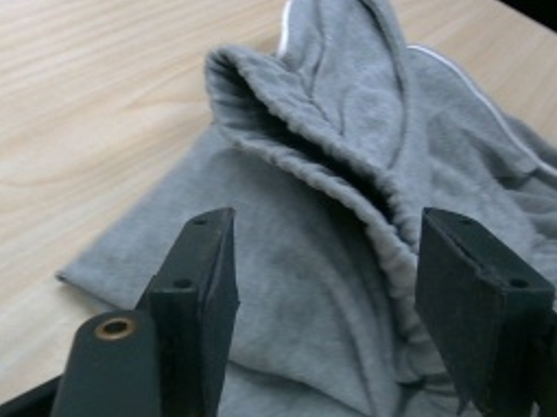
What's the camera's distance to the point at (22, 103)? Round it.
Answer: 21 centimetres
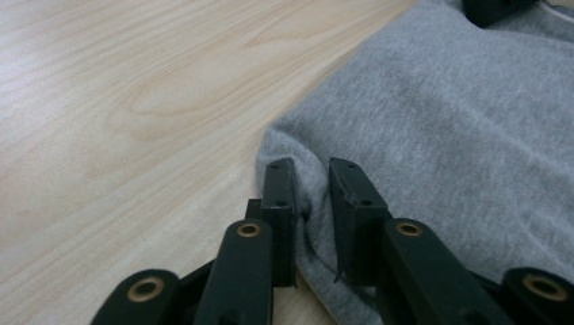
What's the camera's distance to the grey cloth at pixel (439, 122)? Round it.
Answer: 13 centimetres
